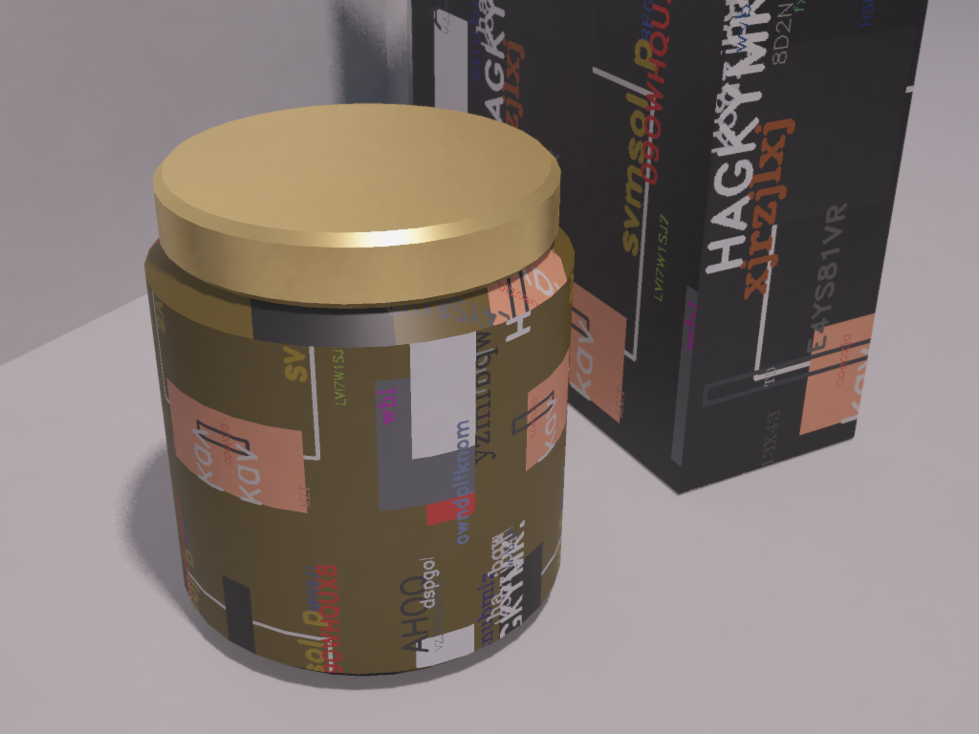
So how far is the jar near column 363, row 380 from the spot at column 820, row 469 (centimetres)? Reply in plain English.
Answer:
Taking depth into account, the jar near column 363, row 380 and the spot at column 820, row 469 are 16.4cm apart.
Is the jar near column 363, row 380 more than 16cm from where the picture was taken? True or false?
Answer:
true
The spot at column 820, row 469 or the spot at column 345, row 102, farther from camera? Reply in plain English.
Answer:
In terms of distance to the camera, between the spot at column 820, row 469 and the spot at column 345, row 102 the larger belongs to the spot at column 345, row 102.
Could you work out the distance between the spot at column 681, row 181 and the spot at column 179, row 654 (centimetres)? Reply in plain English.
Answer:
A string stretched from the spot at column 681, row 181 to the spot at column 179, row 654 would measure 15.8cm.
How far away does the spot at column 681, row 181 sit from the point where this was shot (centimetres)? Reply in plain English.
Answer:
The picture puts the spot at column 681, row 181 at a depth of 30.5cm.
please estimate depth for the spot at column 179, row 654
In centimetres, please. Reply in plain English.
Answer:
The spot at column 179, row 654 lies at roughly 28.1cm from the camera.
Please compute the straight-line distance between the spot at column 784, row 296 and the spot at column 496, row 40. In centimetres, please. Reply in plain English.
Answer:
The estimated distance from the spot at column 496, row 40 to the spot at column 784, row 296 is 11.4cm.
